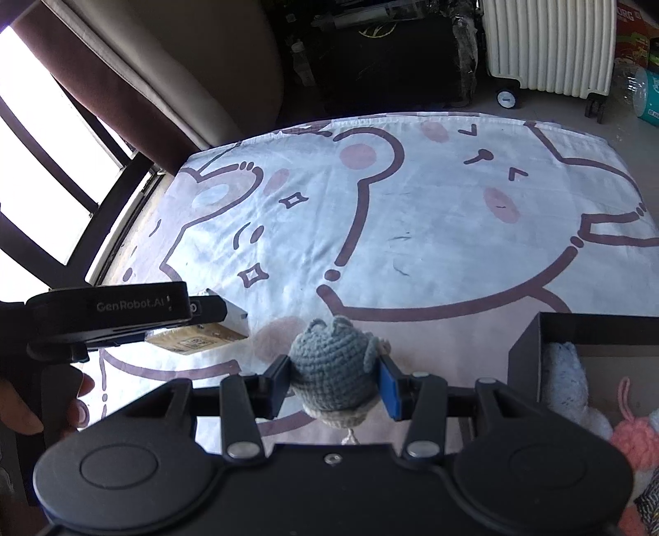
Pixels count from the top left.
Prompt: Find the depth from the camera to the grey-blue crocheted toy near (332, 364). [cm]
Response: The depth is 12.5 cm.

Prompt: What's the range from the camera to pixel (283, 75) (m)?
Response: 0.715 m.

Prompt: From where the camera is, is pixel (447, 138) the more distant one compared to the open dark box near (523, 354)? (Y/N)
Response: Y.

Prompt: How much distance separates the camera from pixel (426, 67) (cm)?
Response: Approximately 53.7 cm.

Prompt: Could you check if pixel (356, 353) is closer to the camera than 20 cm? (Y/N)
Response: Y.

